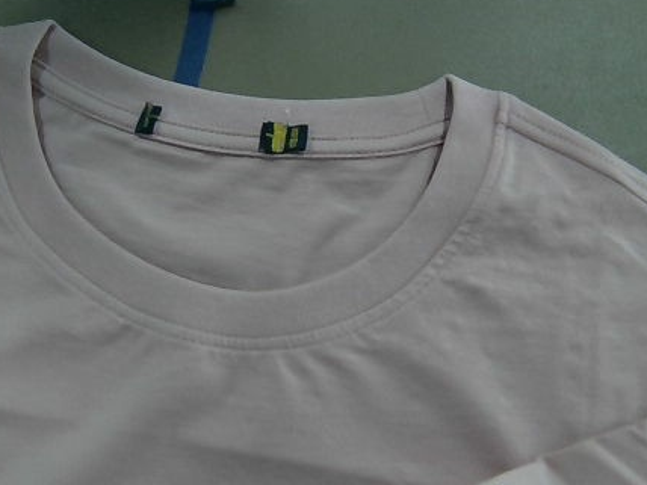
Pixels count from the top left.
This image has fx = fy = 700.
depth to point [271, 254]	24 centimeters
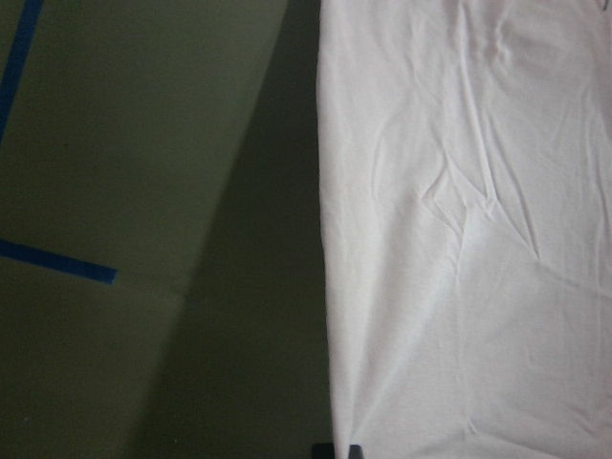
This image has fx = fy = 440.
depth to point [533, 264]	31 centimeters
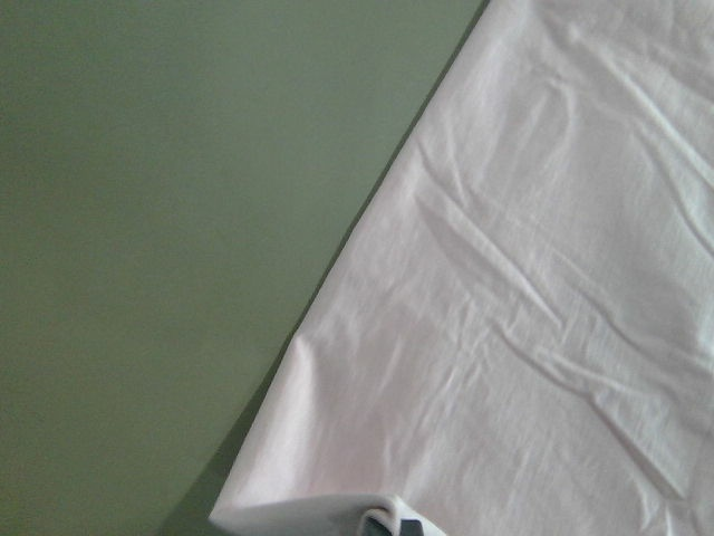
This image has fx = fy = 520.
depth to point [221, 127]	24 centimeters
